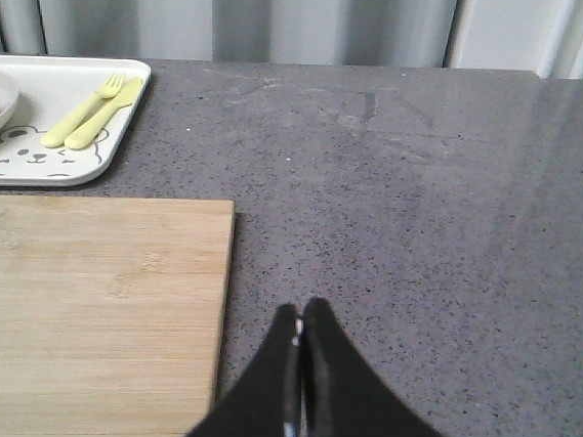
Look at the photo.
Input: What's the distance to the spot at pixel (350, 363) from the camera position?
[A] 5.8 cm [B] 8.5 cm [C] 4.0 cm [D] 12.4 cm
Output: B
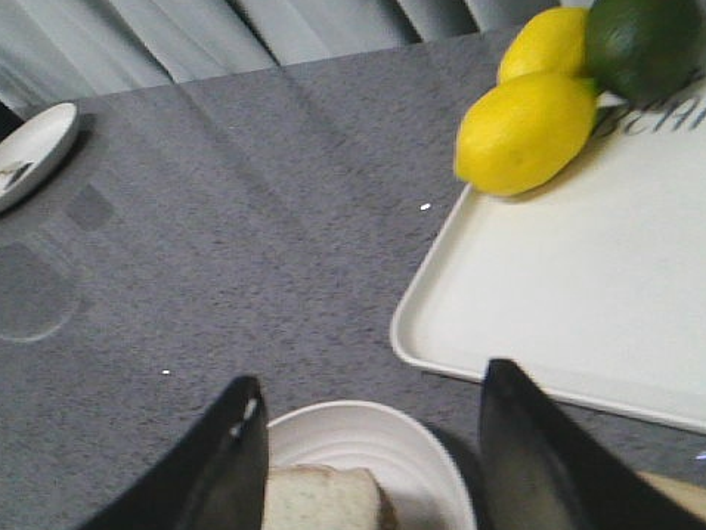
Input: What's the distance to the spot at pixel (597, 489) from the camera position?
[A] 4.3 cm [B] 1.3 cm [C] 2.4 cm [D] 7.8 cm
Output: D
